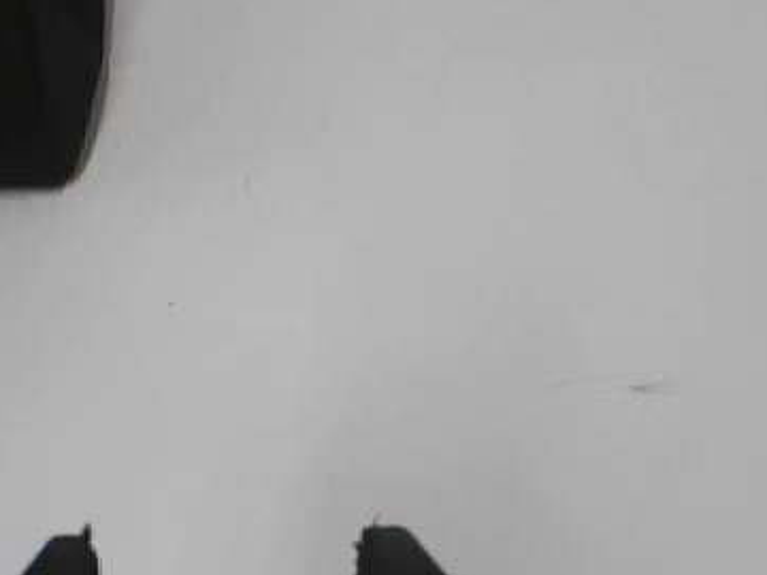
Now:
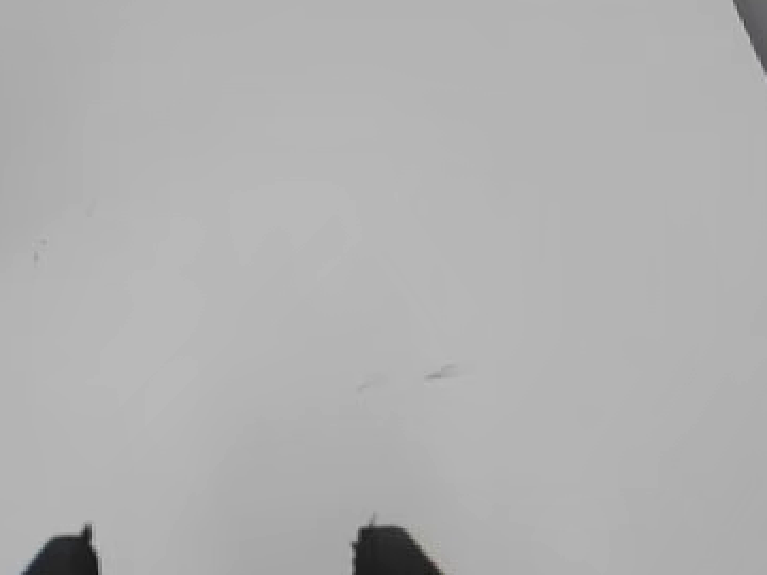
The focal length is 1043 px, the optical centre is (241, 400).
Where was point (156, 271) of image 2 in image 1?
[364, 222]
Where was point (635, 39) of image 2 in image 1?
out of view
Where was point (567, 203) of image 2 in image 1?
out of view
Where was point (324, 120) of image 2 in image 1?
[573, 91]
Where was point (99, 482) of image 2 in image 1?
[266, 426]
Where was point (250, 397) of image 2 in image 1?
[434, 372]
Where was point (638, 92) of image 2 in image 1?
out of view
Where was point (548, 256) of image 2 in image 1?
out of view
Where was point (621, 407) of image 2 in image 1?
out of view
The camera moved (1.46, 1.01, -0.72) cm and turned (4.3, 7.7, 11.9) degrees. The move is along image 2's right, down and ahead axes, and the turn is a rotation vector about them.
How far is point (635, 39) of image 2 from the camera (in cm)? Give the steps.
Match in image 1: out of view, so can't triangulate
Depth by eye: about 49.2 cm
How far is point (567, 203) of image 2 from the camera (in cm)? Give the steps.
Match in image 1: out of view, so can't triangulate
Depth by eye: about 43.6 cm
